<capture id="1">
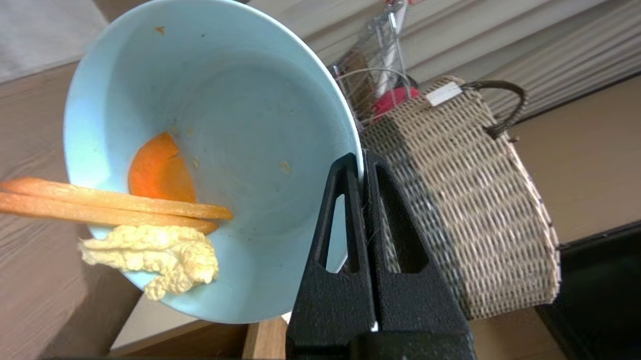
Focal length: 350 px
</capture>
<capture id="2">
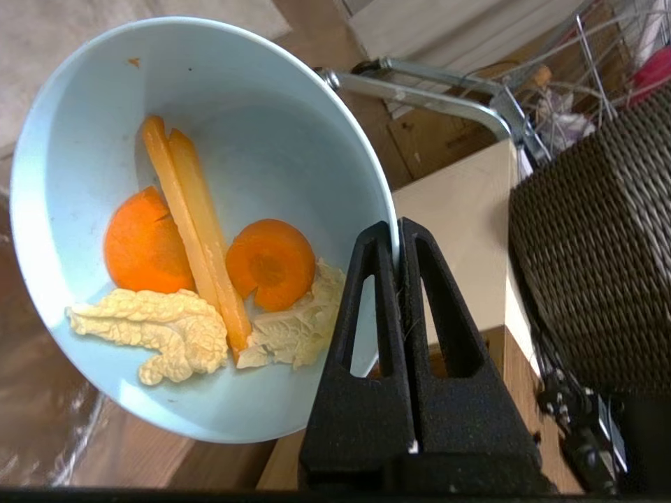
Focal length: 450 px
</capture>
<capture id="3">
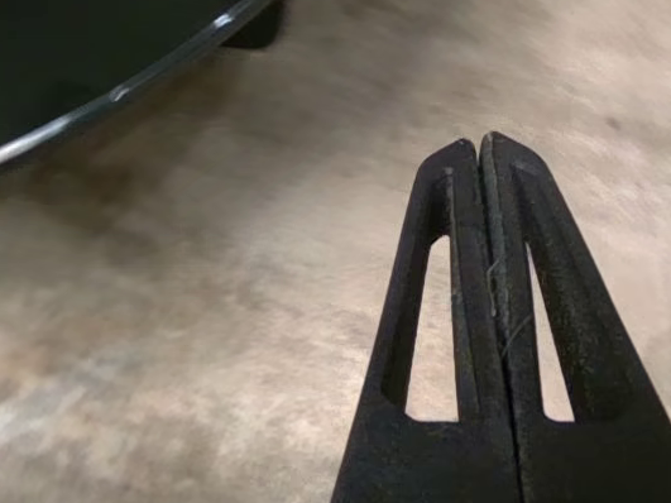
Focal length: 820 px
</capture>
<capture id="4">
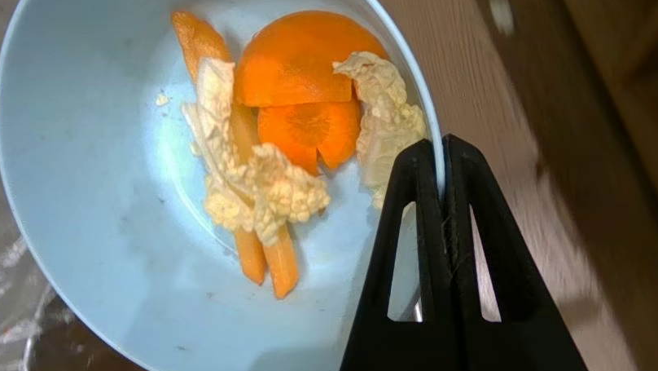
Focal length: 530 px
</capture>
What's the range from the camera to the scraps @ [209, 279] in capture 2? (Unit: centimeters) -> About 17.0 cm
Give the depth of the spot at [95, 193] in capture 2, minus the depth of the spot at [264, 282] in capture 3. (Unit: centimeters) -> -66.9 cm
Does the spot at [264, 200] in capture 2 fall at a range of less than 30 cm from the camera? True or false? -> True
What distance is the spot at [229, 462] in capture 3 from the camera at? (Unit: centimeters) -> About 78.4 cm
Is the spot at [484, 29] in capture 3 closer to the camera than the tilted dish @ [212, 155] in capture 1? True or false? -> False
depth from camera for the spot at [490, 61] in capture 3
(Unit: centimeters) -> About 89.8 cm
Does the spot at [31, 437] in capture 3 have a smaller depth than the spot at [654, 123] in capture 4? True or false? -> False
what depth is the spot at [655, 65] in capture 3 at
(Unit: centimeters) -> About 89.0 cm
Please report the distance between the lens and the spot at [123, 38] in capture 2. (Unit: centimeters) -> About 12.4 cm
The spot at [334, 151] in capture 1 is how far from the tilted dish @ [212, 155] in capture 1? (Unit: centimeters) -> About 7.5 cm
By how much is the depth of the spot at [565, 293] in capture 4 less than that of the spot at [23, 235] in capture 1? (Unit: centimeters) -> 13.6 cm
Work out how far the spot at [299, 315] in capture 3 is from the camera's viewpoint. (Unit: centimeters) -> About 82.0 cm
